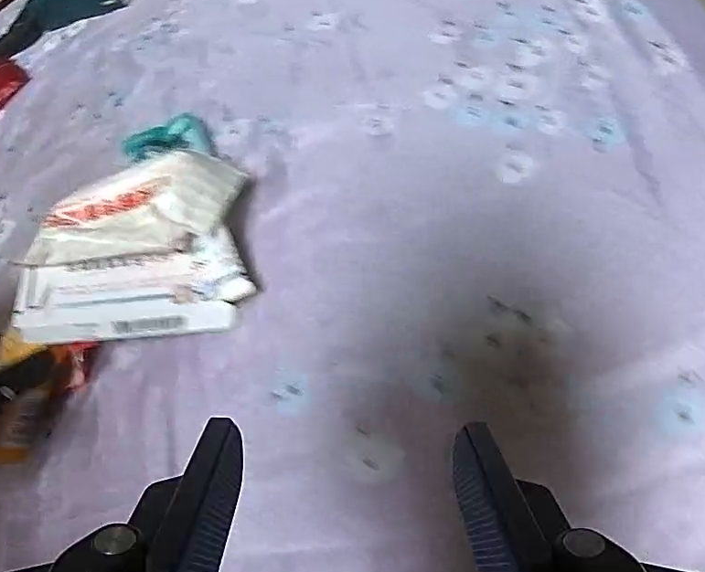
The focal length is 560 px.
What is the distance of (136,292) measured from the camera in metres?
0.266

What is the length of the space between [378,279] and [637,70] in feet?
0.617

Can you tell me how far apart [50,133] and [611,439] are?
1.574ft

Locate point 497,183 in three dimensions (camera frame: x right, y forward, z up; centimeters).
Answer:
(7.2, 26.9, 5.1)

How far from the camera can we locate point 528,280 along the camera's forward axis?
0.797ft

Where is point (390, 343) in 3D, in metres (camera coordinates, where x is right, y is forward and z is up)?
(0.017, 0.252, -0.026)

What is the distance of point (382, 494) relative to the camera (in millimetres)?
223

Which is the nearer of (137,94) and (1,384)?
(1,384)

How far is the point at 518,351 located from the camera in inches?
9.10

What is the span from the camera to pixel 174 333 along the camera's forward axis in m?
0.274

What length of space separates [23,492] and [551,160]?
355 millimetres

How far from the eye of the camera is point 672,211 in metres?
0.230

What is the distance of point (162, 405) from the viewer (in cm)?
27.7

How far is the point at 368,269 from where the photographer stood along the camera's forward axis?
0.894 feet

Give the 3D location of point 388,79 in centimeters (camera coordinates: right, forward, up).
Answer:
(2.2, 32.6, 12.6)

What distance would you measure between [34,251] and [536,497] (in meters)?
0.270

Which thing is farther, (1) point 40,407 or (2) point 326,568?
(1) point 40,407

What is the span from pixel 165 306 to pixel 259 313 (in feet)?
0.156

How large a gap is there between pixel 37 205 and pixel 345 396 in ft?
1.016

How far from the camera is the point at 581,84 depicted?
27.9 cm

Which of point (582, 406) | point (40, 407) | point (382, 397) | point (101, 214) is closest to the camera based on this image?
point (582, 406)

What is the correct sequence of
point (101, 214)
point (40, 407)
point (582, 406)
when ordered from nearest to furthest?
point (582, 406), point (101, 214), point (40, 407)

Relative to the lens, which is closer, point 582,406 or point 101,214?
point 582,406
